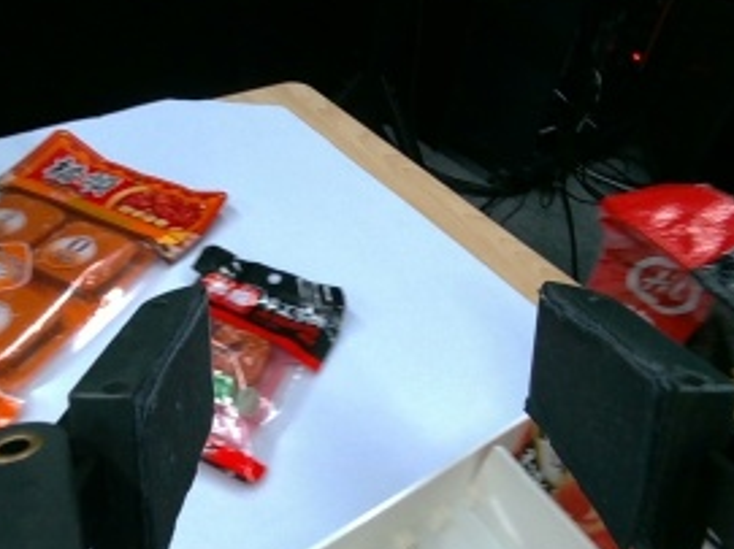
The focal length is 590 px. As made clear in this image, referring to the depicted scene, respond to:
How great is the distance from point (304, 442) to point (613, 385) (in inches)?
11.38

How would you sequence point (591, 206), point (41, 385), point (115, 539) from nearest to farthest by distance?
point (115, 539) → point (41, 385) → point (591, 206)

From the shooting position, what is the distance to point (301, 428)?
1.160ft

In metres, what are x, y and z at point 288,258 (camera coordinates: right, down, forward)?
(-0.063, -0.013, 0.466)

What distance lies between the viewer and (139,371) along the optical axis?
0.230 feet

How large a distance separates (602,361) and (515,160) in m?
1.74

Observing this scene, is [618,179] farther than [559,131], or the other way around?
[618,179]

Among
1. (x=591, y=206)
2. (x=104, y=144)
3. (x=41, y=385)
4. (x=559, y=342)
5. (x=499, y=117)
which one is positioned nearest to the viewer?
(x=559, y=342)

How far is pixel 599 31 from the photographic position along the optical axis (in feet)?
5.67

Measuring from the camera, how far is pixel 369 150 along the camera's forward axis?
63.1 cm

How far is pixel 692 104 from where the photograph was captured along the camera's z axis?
5.350 ft

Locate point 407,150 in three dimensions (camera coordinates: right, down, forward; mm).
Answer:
(110, -348, 1664)

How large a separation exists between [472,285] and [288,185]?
192 mm

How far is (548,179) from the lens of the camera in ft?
6.09

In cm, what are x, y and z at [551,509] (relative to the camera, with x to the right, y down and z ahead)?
(8.6, 11.1, 28.0)

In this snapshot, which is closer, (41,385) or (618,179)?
(41,385)

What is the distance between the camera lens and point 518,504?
296 millimetres

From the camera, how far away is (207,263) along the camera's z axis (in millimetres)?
422

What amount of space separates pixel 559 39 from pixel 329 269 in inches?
51.40

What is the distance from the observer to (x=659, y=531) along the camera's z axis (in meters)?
0.07

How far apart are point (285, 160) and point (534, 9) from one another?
1184 millimetres

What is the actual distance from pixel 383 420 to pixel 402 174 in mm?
308
